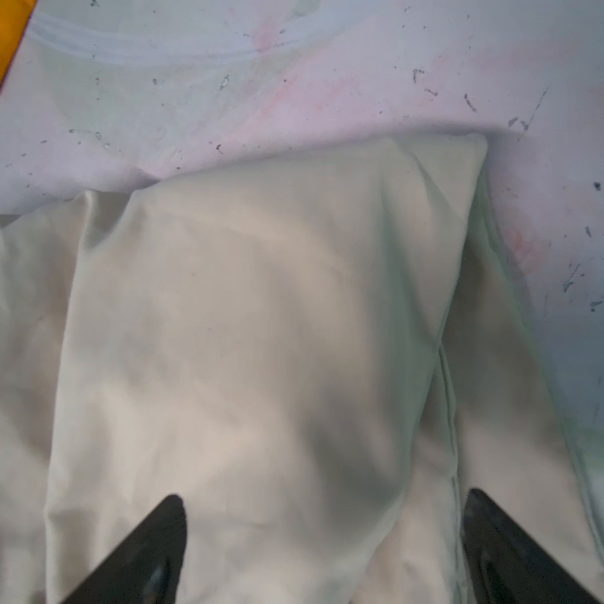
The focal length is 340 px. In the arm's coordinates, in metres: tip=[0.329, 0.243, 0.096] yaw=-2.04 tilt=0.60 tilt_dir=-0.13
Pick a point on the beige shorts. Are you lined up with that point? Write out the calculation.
Beige shorts: at (245, 340)
Spot straight below the gripper: (348, 432)
Gap right in the image ≈ -0.036 m
Gap up in the image ≈ 0.043 m
Image right, in the arm's axes = (cos(yaw), sin(yaw)) = (cos(-2.04), sin(-2.04)) = (-0.452, -0.892)
Image up, in the arm's axes = (-sin(yaw), cos(yaw)) = (0.892, -0.452)
Move = gap right × image right + gap up × image up = -0.036 × (-0.452, -0.892) + 0.043 × (0.892, -0.452) = (0.055, 0.013) m
Goal = tip + move = (0.329, 0.243) + (0.055, 0.013) = (0.384, 0.256) m
Length of the move = √(0.055² + 0.013²) = 0.057 m
Lined up (within 0.02 m)? 0.057 ≥ 0.02, so no
